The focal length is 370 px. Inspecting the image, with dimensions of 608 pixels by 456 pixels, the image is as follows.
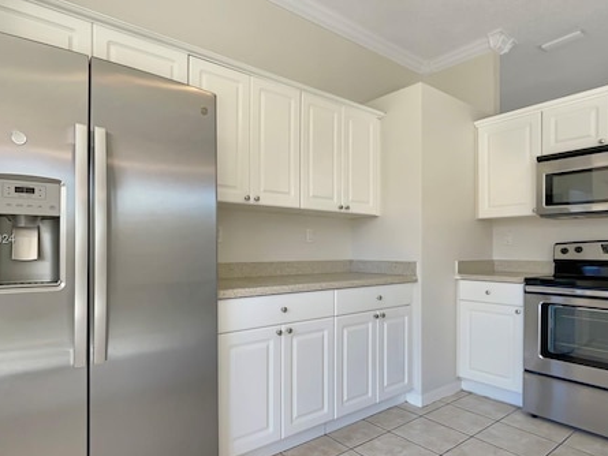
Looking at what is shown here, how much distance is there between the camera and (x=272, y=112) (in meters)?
2.28

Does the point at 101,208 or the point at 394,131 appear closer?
the point at 101,208

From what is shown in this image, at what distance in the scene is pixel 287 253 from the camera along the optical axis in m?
2.77

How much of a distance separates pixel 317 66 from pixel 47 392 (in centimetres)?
282

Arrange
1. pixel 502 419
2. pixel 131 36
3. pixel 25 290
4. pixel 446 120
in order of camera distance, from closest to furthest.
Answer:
pixel 25 290 → pixel 131 36 → pixel 502 419 → pixel 446 120

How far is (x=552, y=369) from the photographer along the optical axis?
249cm

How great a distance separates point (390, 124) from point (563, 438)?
2334 mm

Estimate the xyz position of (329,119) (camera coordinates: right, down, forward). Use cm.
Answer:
(17, -75, 262)

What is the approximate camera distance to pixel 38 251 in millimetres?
1236

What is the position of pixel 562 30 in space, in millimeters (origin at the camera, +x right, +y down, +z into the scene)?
(2130, -1638, 3325)

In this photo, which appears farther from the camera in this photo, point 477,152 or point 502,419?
point 477,152

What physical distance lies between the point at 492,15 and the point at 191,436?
141 inches

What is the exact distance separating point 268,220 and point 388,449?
1603mm

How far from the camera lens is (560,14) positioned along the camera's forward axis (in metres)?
3.10

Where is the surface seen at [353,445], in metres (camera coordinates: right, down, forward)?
(0.28, 1.27, 2.14)

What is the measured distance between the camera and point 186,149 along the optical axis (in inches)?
61.0

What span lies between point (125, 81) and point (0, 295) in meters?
0.88

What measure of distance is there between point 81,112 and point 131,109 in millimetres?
184

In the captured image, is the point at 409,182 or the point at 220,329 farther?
the point at 409,182

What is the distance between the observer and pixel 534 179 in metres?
2.96

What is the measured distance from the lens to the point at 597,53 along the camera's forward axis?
3716mm

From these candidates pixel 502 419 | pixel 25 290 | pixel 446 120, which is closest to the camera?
pixel 25 290

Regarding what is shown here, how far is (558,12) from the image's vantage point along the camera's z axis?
3.08 m
